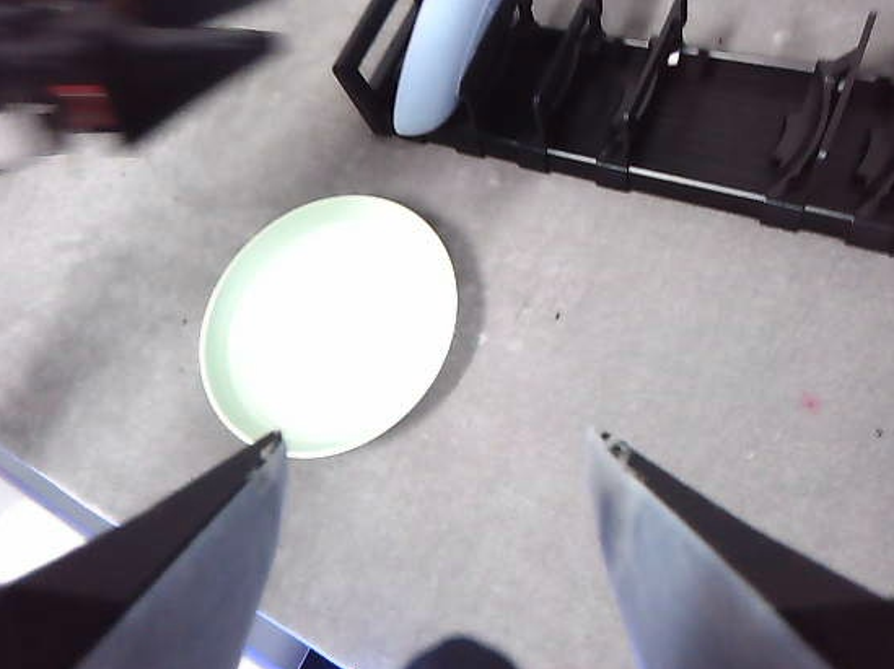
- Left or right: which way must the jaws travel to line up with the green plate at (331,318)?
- Left.
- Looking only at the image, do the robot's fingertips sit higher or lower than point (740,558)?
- Higher.
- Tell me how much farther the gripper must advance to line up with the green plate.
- 15.9 inches.
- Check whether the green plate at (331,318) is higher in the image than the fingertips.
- Yes.
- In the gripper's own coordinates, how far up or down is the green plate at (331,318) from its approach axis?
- 5.2 inches down.
